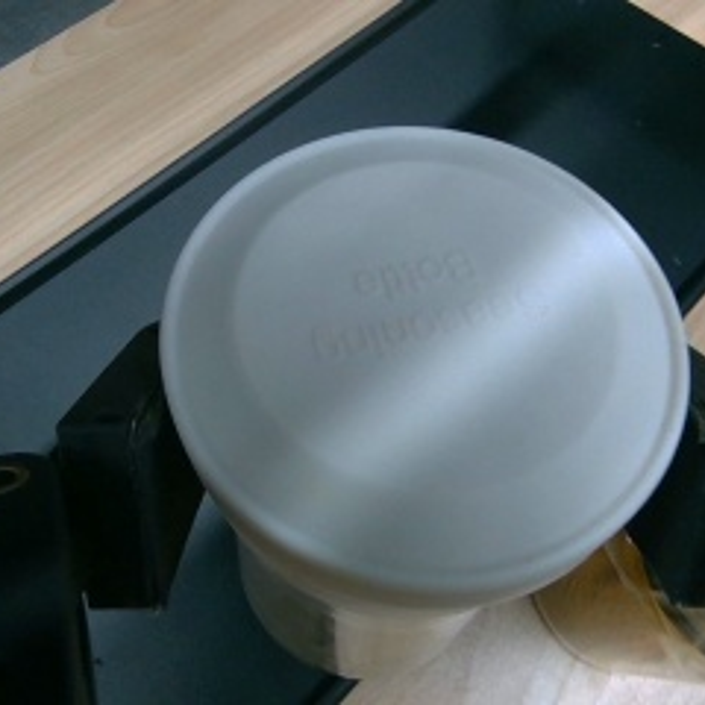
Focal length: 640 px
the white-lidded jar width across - 0.06 meters
